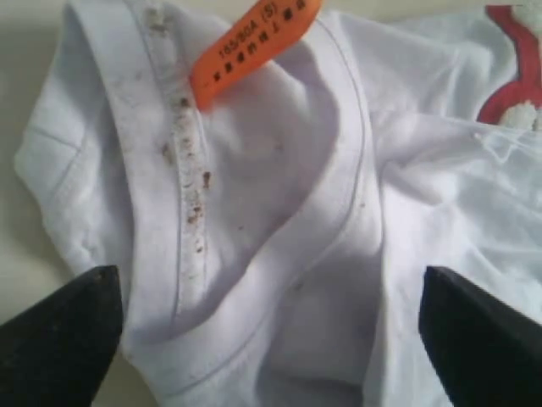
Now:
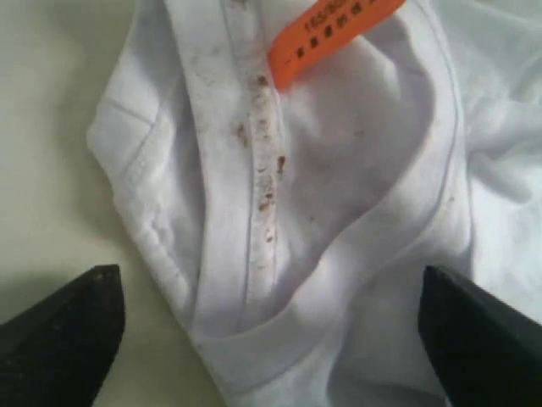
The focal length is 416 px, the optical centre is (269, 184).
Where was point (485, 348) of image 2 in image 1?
on the gripper
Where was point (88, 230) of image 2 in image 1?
[20, 251]
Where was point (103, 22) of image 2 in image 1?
[29, 55]
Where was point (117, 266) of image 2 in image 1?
on the gripper
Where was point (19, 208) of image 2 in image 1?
out of view
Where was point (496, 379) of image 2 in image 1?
on the gripper
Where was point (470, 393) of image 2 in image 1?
on the gripper
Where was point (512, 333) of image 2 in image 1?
on the gripper
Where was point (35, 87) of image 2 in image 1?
out of view
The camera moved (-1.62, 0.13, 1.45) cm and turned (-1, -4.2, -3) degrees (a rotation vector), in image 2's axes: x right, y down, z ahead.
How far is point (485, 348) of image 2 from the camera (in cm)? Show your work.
Same point in image 1: it moves with the camera, so can't triangulate
Depth ≈ 8.9 cm
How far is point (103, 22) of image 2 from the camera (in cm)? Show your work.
Same point in image 1: (29, 55)
Lens distortion: small
Without the rotation = (29, 55) rotated by (1, 4.2, 3) degrees = (74, 41)
Shift in x = 74 - 103 = -29 px
Pixels from centre = 74 - 269 = -195 px
Depth = (focal length · move right - pixels from centre · move ahead) / shift = (416 · (-1.62) - (-195) · 1.45) / (-29) = (-673.92 - (-282.75)) / (-29) = -391.17 / (-29) = 13.5 cm
